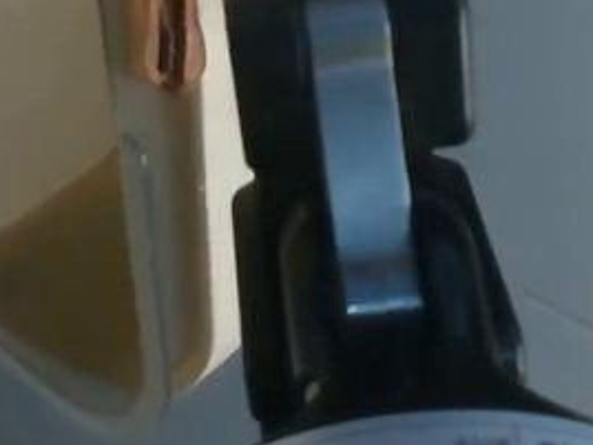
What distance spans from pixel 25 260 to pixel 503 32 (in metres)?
0.78

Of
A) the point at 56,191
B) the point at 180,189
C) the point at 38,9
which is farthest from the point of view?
the point at 38,9

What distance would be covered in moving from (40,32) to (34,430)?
3.388 ft

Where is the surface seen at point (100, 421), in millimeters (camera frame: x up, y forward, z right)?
(-57, 380, -56)

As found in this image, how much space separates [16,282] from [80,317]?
0.03 meters

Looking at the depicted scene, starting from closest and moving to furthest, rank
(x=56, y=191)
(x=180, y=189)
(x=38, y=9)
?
1. (x=180, y=189)
2. (x=56, y=191)
3. (x=38, y=9)

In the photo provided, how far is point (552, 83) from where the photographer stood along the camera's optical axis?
1.14 meters

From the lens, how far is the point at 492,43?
1.16 m

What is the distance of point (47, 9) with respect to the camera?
499mm

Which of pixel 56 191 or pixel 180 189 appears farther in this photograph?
pixel 56 191

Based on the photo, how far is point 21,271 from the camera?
0.43 metres

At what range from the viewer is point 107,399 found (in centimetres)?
38.0

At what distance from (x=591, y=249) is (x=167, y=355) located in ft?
2.84

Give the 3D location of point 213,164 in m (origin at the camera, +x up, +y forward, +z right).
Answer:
(0.013, 0.301, -0.018)

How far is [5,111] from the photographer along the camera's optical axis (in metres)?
0.49

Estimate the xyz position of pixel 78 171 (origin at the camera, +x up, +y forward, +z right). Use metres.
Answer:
(0.018, 0.460, -0.075)

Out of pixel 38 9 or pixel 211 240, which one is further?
pixel 38 9

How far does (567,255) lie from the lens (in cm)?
116.5

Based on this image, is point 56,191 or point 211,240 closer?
point 211,240

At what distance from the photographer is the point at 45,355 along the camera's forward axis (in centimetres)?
40.4

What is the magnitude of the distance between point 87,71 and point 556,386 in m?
0.79

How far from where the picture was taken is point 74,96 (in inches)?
18.91

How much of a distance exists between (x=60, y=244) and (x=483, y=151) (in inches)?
31.00
